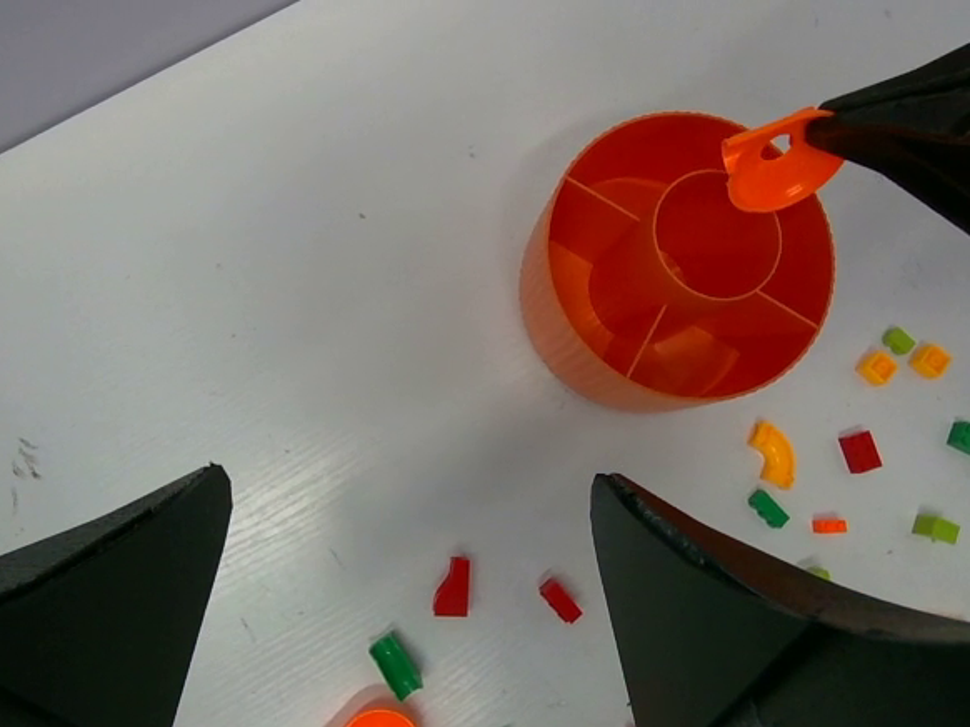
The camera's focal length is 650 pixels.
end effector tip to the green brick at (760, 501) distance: 32.8 centimeters
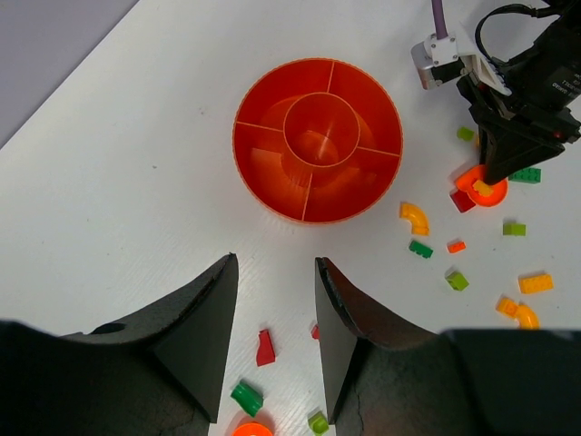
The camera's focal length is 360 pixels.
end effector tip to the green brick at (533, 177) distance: 38.1 centimeters
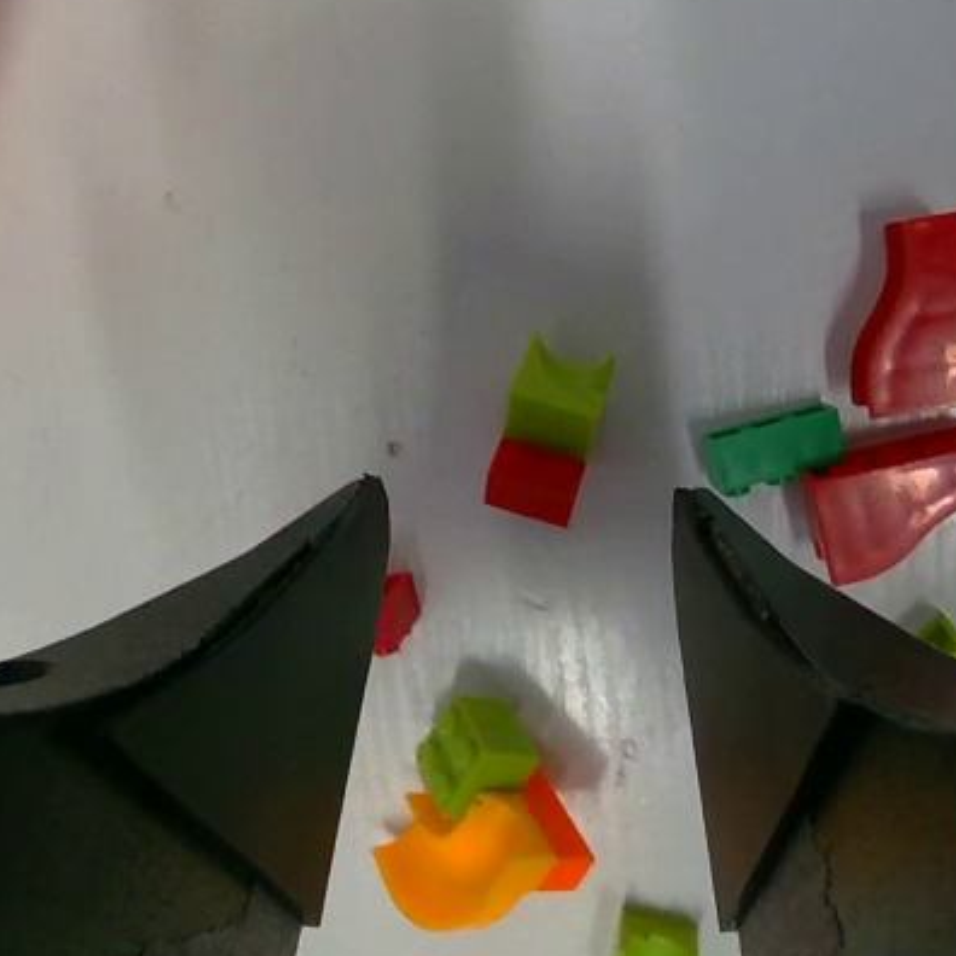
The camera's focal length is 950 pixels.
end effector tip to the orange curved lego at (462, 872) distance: 7.3 centimeters
